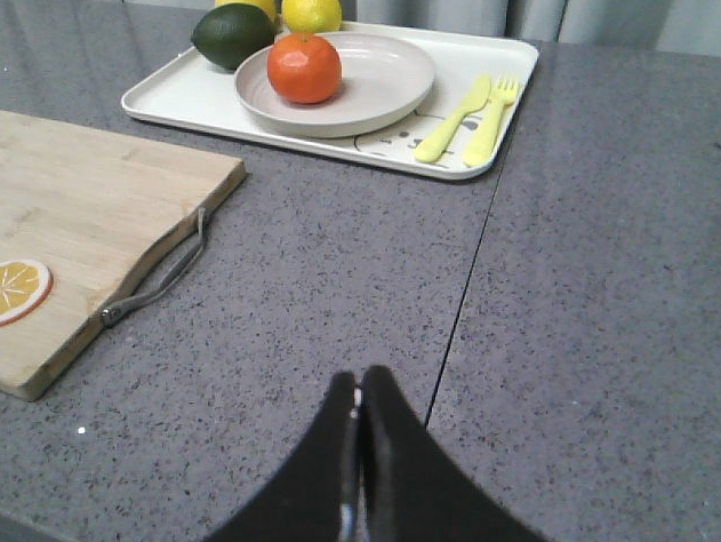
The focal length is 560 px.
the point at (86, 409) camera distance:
32.1cm
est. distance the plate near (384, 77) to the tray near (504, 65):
13.0cm
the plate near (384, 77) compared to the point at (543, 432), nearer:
the point at (543, 432)
